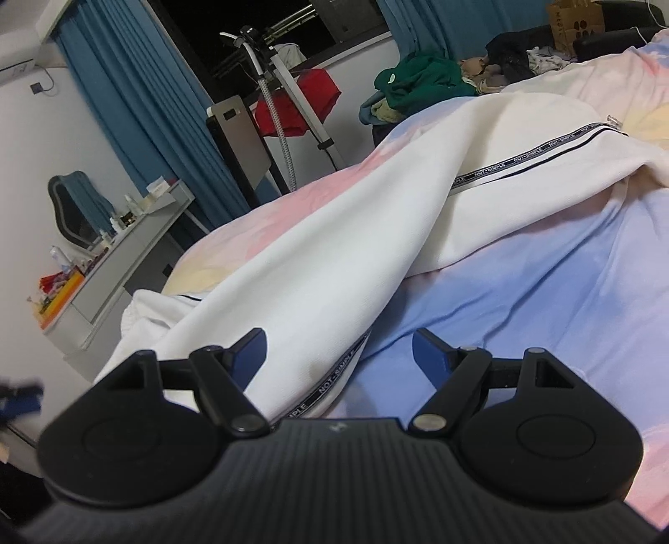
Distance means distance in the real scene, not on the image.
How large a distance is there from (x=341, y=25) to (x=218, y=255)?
162.7 cm

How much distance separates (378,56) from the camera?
1.43m

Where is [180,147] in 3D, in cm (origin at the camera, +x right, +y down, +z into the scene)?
(-104.7, -76.2, 175.2)

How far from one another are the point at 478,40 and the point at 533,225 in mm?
1623

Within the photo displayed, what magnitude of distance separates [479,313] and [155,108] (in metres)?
2.16

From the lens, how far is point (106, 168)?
1.62 metres

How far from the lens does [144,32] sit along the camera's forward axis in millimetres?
1248

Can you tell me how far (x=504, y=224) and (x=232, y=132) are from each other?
1.11 metres

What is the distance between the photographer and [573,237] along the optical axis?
224 mm

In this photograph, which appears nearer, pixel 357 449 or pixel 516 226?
pixel 357 449

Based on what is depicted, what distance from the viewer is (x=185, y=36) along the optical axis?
5.076 feet

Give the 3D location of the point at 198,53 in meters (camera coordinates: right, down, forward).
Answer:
(-1.002, -1.480, 1.661)

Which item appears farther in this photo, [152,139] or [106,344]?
[152,139]

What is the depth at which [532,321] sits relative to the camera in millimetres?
194

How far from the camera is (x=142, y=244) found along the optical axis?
4.581 feet

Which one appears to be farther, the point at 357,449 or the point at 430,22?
the point at 430,22

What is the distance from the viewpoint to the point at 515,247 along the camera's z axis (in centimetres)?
25.2
